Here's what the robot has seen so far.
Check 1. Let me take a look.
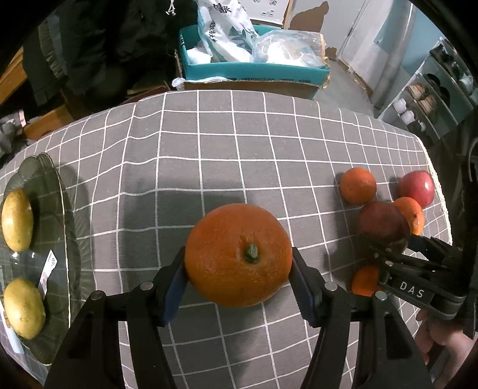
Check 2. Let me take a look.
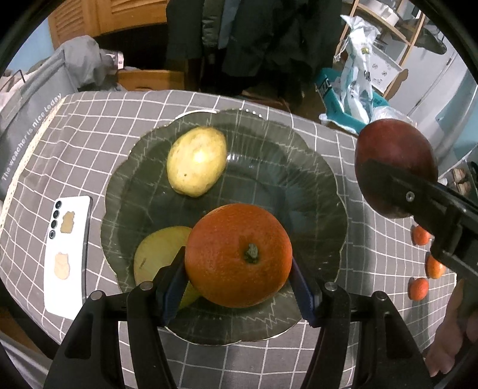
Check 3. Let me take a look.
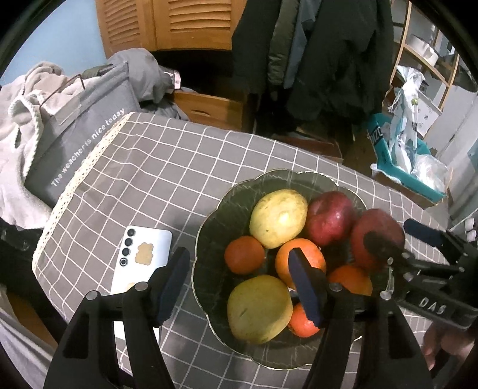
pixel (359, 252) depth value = 0.152 meters
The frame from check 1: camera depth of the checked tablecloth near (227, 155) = 0.182 meters
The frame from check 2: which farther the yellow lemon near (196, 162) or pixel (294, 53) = pixel (294, 53)
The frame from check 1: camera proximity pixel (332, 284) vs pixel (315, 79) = pixel (332, 284)
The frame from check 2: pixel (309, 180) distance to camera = 0.199 meters
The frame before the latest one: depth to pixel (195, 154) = 0.166 meters
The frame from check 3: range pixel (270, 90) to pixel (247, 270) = 0.489 meters
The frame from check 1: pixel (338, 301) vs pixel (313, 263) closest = pixel (338, 301)
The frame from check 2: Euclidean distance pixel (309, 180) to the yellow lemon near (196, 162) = 0.126 meters
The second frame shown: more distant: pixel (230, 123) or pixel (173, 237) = pixel (230, 123)
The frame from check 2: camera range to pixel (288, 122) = 0.254 meters
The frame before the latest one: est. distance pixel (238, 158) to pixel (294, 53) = 0.433 meters
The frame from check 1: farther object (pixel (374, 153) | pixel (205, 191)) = pixel (374, 153)
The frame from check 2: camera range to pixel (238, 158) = 0.228 meters
